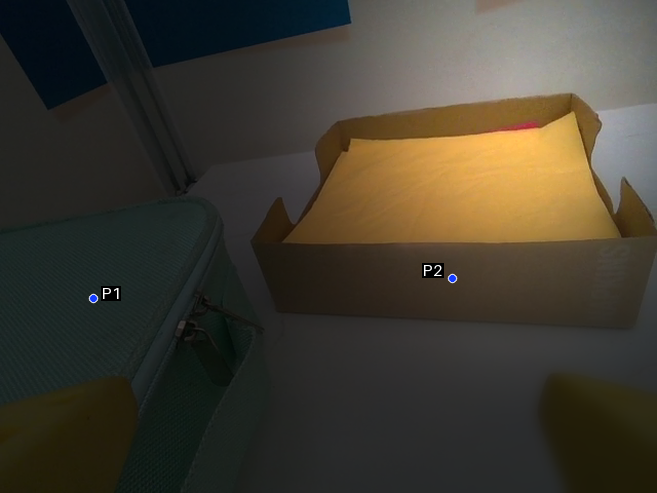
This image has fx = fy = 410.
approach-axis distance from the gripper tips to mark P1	7.7 cm
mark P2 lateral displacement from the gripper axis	Right: 6.3 cm
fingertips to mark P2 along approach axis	11.6 cm
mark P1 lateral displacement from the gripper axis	Left: 10.4 cm
